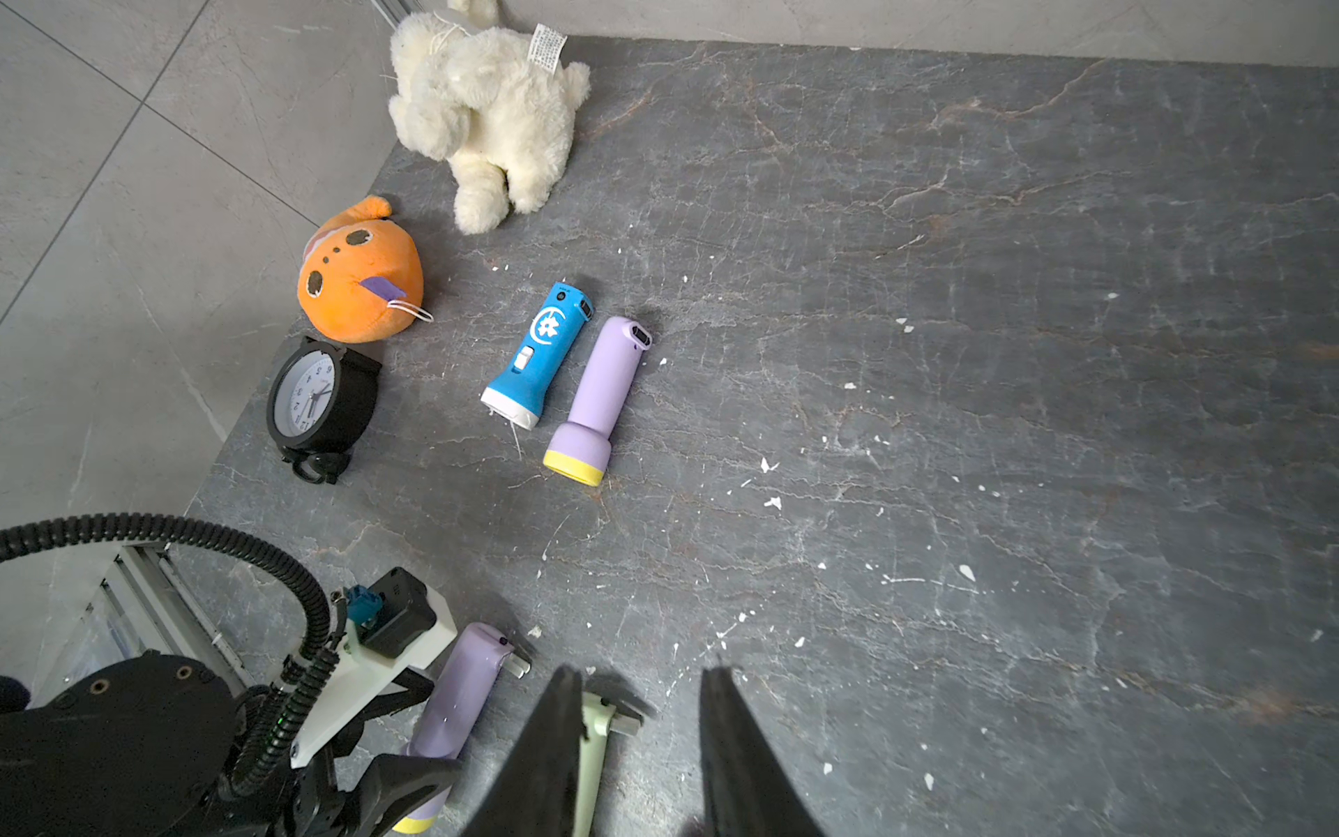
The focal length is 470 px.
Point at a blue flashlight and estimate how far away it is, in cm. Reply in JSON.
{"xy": [518, 388], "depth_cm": 36.4}
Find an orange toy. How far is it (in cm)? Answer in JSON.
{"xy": [360, 280], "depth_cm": 41.0}
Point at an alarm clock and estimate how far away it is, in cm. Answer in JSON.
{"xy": [323, 393], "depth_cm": 46.6}
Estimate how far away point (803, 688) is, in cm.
27.7
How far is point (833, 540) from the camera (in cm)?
29.3
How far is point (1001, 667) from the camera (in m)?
0.25
